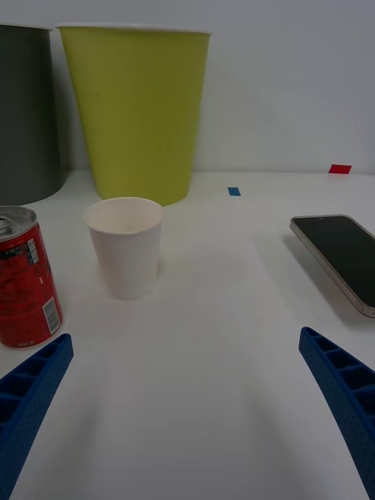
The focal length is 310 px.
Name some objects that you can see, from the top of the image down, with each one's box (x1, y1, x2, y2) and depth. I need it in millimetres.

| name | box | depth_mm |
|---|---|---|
| yellow-green bin | [59, 24, 210, 205] | 368 |
| dark gray bin | [0, 24, 62, 205] | 451 |
| white paper cup | [84, 197, 162, 300] | 309 |
| red soda can | [0, 206, 62, 348] | 226 |
| smartphone | [290, 215, 375, 317] | 318 |

